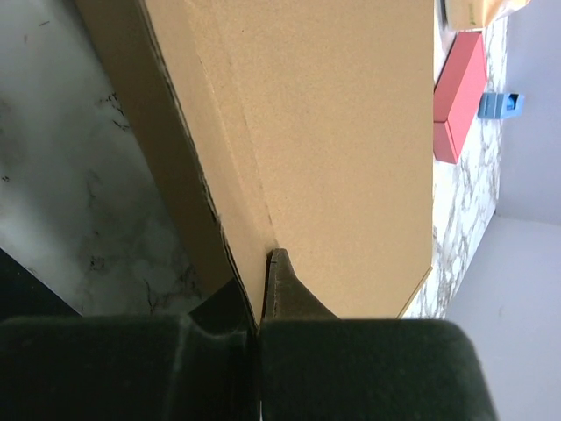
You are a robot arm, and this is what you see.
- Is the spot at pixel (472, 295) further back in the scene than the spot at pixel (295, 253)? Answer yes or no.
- Yes
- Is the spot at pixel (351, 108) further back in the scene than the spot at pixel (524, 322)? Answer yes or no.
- No
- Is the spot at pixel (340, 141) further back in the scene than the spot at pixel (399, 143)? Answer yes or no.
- No
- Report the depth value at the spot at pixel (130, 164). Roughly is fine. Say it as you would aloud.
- Fifteen centimetres
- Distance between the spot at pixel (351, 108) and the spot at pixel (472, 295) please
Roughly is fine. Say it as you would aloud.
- Sixty-eight centimetres
